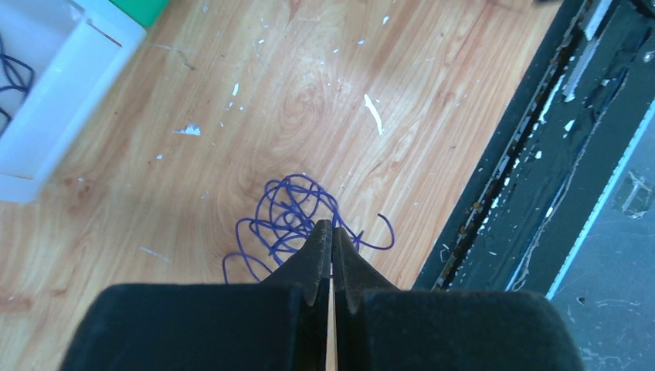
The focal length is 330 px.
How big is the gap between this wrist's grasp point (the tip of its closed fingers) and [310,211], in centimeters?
12.0

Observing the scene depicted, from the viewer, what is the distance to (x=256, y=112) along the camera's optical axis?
0.794 ft

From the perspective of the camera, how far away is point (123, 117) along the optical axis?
0.219 meters

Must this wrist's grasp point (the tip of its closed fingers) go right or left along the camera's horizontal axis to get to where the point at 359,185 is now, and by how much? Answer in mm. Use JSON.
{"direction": "right", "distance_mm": 22}

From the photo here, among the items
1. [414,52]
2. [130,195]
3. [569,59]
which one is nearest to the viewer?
[130,195]

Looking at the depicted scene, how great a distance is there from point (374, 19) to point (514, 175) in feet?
0.642

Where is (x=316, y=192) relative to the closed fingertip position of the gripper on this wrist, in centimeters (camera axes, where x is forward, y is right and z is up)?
(11.6, -1.3, 1.6)

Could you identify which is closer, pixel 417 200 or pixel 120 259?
pixel 120 259

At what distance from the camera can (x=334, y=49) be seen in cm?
24.9

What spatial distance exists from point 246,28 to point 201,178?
11.0 centimetres

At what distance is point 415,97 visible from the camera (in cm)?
27.4

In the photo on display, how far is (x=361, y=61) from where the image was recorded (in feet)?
0.839

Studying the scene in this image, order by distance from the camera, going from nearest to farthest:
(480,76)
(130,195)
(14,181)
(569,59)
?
1. (14,181)
2. (130,195)
3. (480,76)
4. (569,59)

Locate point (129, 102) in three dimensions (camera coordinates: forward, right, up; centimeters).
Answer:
(21.9, -13.5, 5.7)

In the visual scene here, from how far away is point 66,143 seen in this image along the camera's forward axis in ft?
0.615

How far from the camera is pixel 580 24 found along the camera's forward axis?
309 millimetres

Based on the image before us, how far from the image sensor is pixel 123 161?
0.735 ft

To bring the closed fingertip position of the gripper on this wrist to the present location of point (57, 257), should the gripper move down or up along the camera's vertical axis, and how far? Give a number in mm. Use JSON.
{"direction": "down", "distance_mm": 28}

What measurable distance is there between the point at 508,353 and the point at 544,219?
36.1 centimetres

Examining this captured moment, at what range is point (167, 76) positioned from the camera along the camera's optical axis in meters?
0.222

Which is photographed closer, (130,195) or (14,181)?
(14,181)

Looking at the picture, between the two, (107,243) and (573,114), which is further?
(573,114)

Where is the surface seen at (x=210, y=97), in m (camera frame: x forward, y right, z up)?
(0.232, -0.086, 0.064)

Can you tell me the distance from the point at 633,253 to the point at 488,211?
213 millimetres

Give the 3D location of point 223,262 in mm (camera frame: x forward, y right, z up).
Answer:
(256, -84, -56)

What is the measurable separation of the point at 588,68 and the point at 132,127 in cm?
40.0

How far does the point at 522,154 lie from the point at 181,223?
30.7cm
